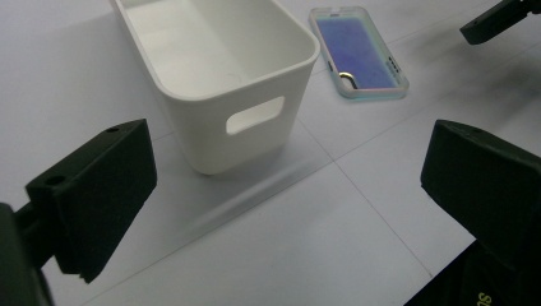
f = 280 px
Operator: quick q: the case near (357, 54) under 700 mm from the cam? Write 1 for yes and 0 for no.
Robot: 1
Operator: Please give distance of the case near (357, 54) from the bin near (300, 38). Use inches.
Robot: 6.3
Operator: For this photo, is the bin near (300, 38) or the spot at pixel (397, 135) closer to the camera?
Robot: bin near (300, 38)
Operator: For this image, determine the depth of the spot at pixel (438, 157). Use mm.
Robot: 85
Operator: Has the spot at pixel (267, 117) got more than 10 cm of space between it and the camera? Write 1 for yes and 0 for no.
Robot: 1
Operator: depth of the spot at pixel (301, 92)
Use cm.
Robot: 17.6
